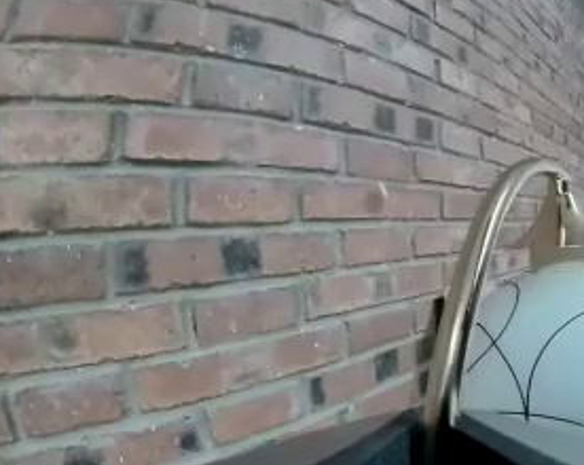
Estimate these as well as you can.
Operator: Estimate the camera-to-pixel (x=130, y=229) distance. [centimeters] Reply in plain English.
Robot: The z-distance from the camera to pixel (x=130, y=229) is 30.6 centimetres.
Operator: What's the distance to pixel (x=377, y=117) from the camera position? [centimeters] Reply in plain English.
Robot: From the viewpoint of this photo, pixel (x=377, y=117) is 41.7 centimetres away.
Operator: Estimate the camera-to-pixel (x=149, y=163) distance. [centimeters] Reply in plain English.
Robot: Pixel (x=149, y=163) lies at roughly 31.3 centimetres from the camera.
